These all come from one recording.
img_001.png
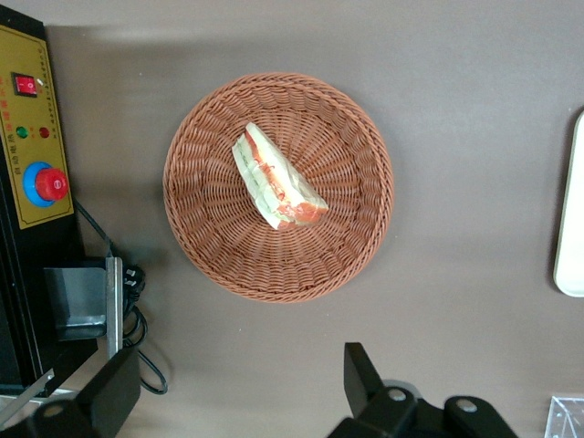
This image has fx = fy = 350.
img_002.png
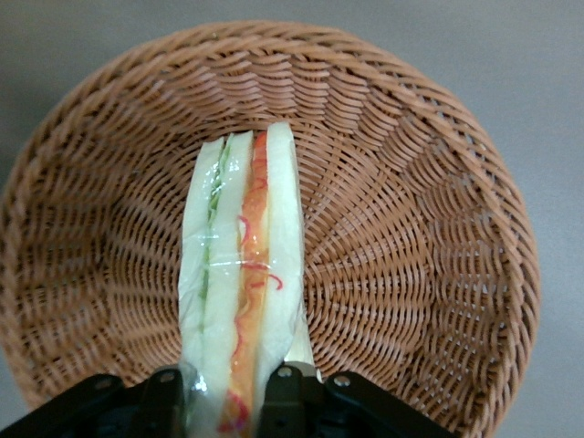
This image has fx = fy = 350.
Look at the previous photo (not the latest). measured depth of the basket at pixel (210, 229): 50.9 cm
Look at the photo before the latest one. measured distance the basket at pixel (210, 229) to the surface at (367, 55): 31.6 cm
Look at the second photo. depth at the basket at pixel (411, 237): 22.1 cm
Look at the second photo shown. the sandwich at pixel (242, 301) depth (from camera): 13.5 cm
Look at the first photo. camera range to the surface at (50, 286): 48.9 cm
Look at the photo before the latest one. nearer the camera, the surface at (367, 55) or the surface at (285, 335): the surface at (367, 55)
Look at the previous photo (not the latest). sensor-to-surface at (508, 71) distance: 44.5 cm
